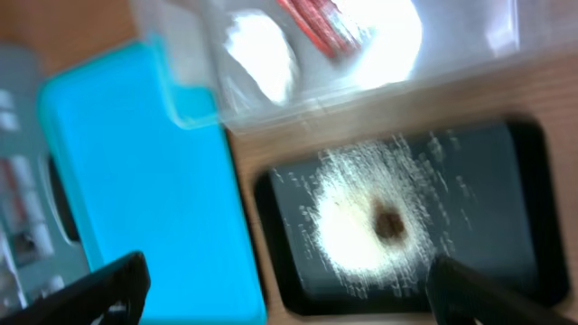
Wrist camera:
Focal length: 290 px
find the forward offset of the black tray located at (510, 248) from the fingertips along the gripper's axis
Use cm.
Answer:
15.5 centimeters
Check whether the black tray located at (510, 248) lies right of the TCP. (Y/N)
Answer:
Y
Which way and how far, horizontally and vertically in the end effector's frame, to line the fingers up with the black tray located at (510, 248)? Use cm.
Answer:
right 22.1 centimeters, down 12.7 centimeters
